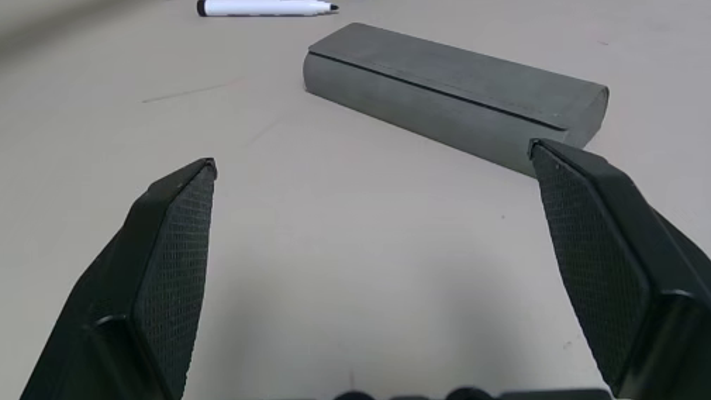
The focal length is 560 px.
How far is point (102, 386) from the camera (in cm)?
7.9
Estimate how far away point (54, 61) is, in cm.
38.0
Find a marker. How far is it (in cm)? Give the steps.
Position in the image: (211, 6)
Endpoints: (197, 7), (338, 7)
Apparent size = 338 - 197 = 141 px
Actual size ≈ 11.1 cm
Distance = focal length · actual size / apparent size = 560 · 11.1 / 141 = 44.1 cm
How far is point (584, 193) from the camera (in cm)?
10.1
